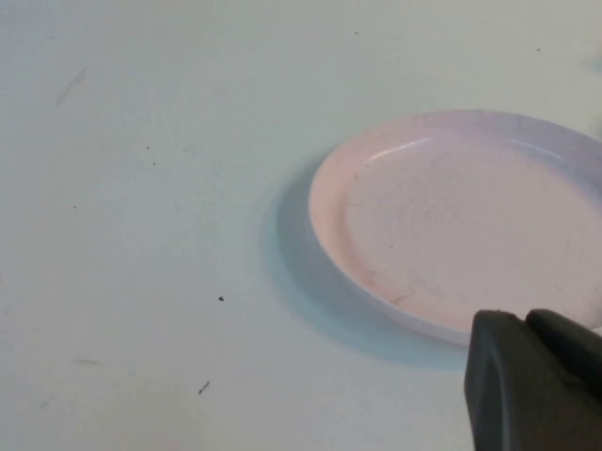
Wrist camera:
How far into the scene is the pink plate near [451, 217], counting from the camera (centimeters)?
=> About 33.1 centimeters
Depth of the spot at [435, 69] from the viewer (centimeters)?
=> About 47.3 centimeters
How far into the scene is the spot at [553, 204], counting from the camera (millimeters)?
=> About 335 millimeters
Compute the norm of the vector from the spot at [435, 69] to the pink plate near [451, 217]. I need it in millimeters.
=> About 192 millimeters
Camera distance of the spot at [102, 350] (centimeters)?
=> About 27.0 centimeters
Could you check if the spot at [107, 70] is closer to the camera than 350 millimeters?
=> No
